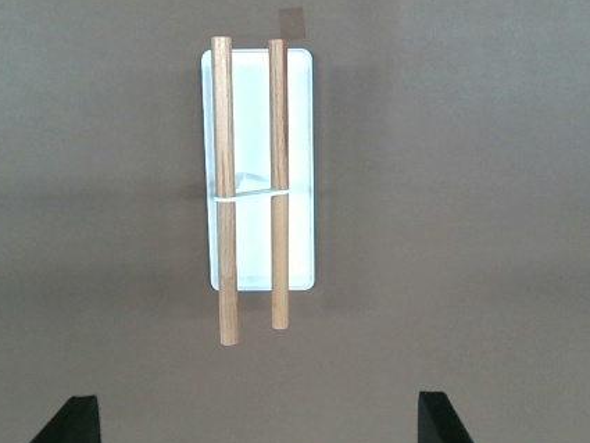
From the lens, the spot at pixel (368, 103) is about 52 cm away.
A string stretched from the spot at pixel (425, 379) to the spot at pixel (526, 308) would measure 13 cm.
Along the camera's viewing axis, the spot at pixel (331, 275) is 56 cm out.
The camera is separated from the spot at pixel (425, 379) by 58 cm.
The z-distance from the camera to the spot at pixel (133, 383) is 58 cm.
